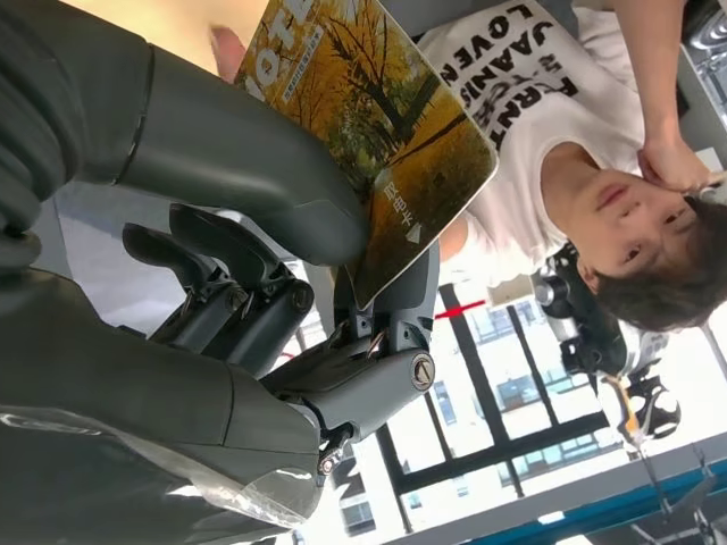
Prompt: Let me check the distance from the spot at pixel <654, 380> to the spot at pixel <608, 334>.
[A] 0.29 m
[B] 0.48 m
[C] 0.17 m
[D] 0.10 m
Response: A

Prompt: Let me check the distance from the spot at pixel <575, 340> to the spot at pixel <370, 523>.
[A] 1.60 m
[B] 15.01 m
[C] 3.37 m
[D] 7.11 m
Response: C

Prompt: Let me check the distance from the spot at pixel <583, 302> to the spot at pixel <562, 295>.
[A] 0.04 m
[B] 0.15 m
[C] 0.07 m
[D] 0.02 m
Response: C

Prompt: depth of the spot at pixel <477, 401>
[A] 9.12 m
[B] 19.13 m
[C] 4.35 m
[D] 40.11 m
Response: C

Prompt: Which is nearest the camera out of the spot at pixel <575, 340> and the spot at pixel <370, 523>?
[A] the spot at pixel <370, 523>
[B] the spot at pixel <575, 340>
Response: B

